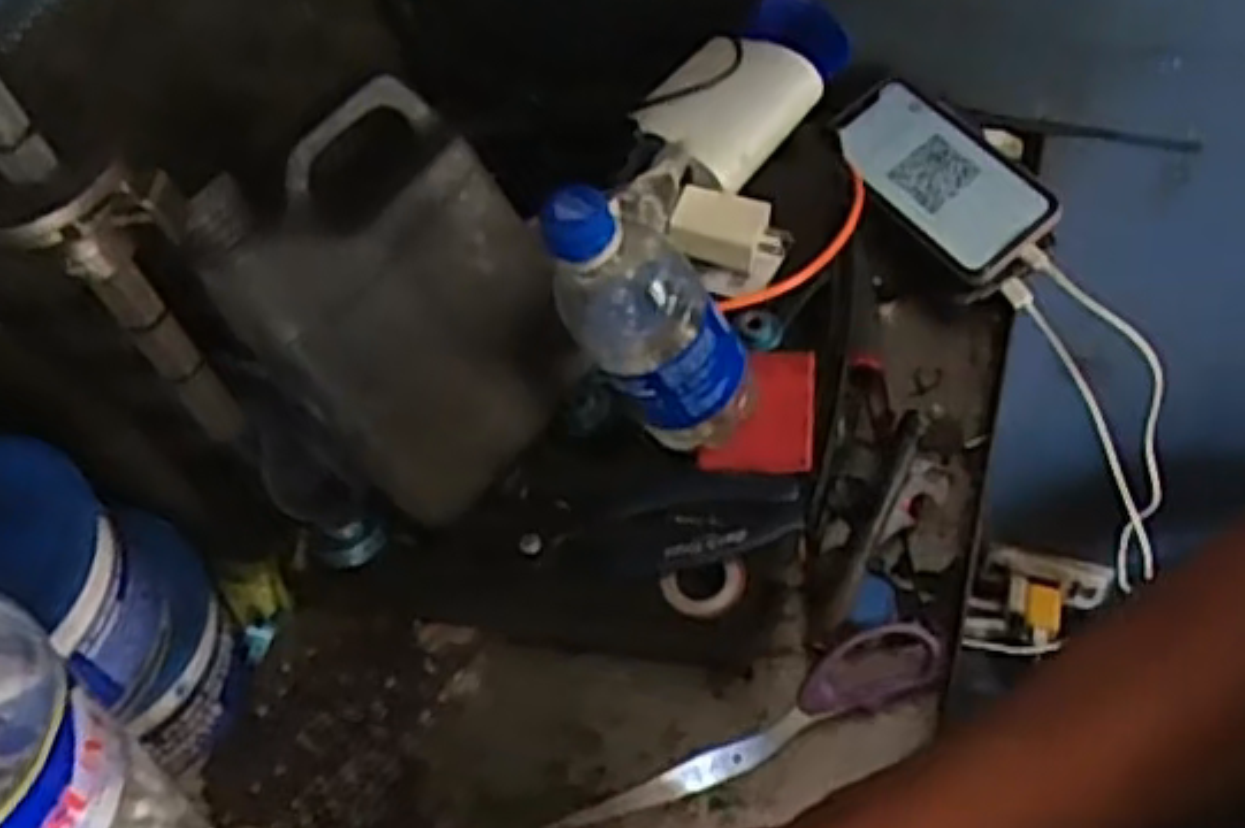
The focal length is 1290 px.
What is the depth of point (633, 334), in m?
0.567
